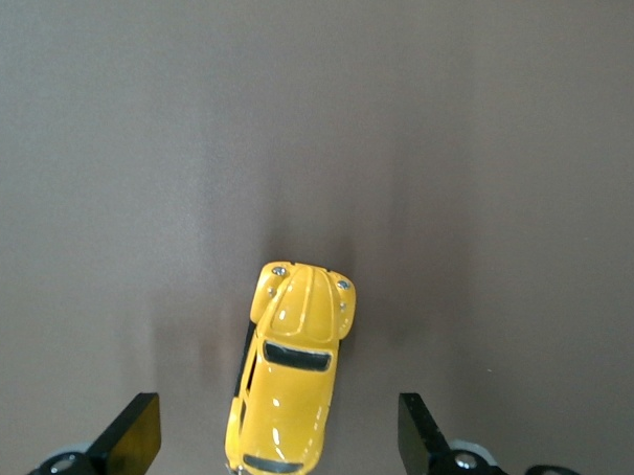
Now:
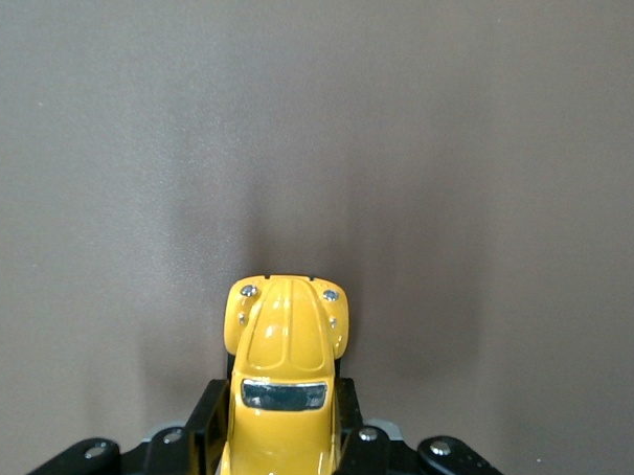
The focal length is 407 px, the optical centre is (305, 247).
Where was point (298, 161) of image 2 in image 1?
out of view
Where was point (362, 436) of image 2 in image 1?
on the gripper
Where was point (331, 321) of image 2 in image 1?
moved
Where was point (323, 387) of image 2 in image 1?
moved
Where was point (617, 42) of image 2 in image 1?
[575, 442]
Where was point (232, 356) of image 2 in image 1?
moved
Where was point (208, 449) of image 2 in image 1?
on the gripper
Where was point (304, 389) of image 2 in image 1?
moved
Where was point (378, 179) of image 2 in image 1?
out of view
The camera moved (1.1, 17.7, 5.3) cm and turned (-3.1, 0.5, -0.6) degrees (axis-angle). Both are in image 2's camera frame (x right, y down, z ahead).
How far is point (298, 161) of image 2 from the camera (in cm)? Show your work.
Match in image 1: out of view, so can't triangulate
Depth ≈ 15.8 cm
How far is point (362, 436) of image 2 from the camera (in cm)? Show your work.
Match in image 1: it moves with the camera, so can't triangulate
Depth ≈ 11.5 cm
